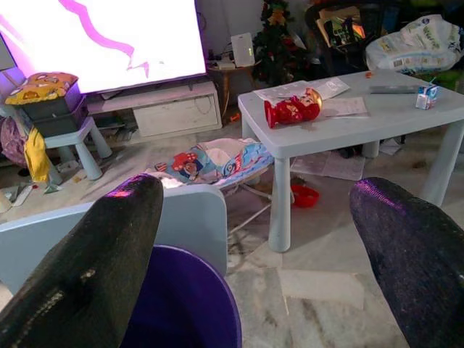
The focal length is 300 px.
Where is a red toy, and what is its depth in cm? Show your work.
Position in the image: (293, 110)
Edges: (265, 113), (321, 102)
Apparent size = sqrt((321 - 265)^2 + (113 - 102)^2) = 57 px
Real size ≈ 17.9 cm
Distance = focal length * real size / apparent size = 300 * 17.9 / 57 = 94.2 cm
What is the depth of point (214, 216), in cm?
46.3
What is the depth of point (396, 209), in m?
0.076
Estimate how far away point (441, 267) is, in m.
0.060
